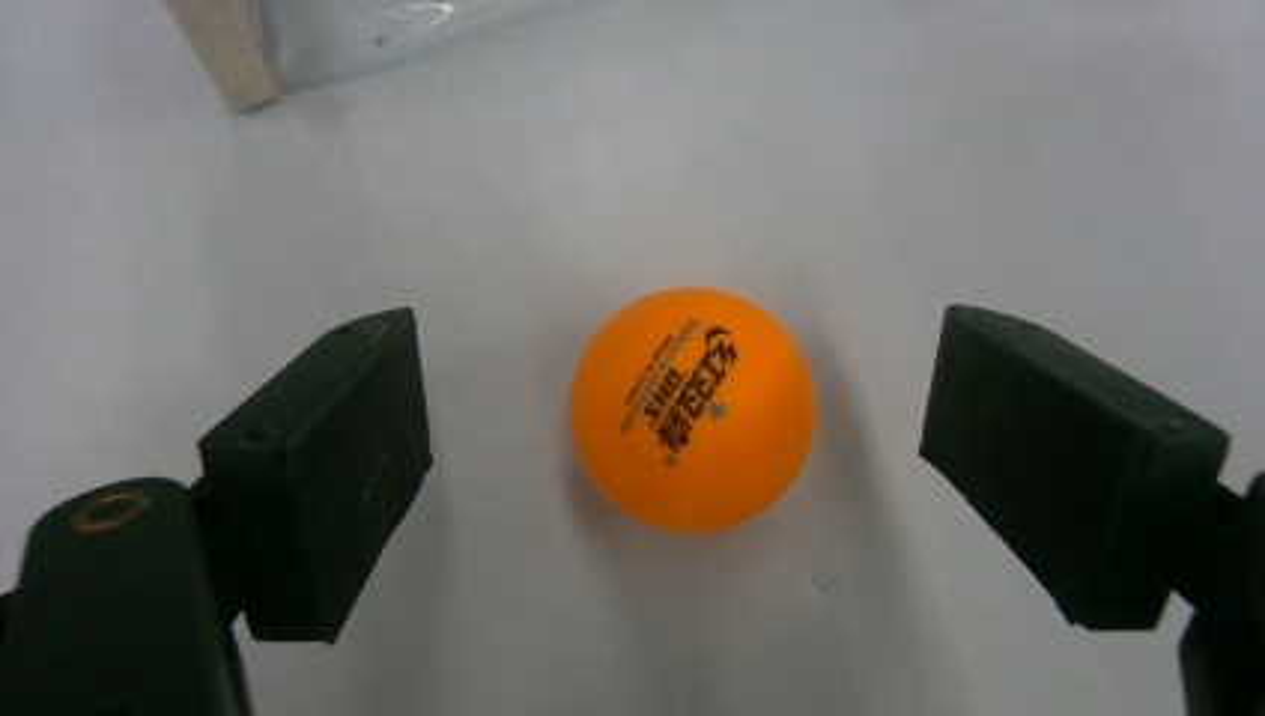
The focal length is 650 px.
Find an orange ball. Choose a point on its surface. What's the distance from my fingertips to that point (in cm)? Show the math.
Where the fingertips would meet: pixel (682, 395), depth ≈ 11.2 cm
Orange ball: pixel (690, 389), depth ≈ 9.0 cm
Ahead = object depth - fingertip depth = 9.0 - 11.2 = -2.2 cm
Right of the fingertips ≈ -0.1 cm
Down from the fingertips ≈ -0.2 cm
Distance = √(ahead² + right² + down²) = √((-2.2)² + (-0.1)² + (-0.2)²) = 2.2 cm
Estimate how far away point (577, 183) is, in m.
0.138
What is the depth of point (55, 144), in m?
0.142
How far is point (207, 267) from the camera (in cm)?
13.6
